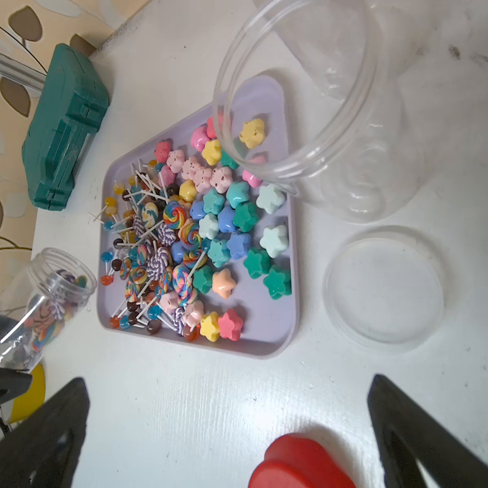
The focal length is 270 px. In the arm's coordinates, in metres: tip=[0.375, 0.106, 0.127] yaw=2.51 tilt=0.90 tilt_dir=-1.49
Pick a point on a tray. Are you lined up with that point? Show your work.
Tray: pixel (272, 334)
Spot straight below the gripper: (335, 344)
Gap right in the image ≈ -0.048 m
Gap up in the image ≈ 0.002 m
Image right, in the arm's axes = (cos(yaw), sin(yaw)) = (cos(2.51), sin(2.51)) = (-0.807, 0.590)
Image up, in the arm's axes = (-sin(yaw), cos(yaw)) = (-0.590, -0.807)
Move = gap right · image right + gap up · image up = -0.048 · (-0.807, 0.590) + 0.002 · (-0.590, -0.807) = (0.038, -0.030) m
Target = tip + move = (0.375, 0.106) + (0.038, -0.030) = (0.413, 0.076) m
Length of the move = √(0.038² + (-0.030)²) = 0.048 m
Lined up (within 0.02 m)? 0.048 ≥ 0.02, so no
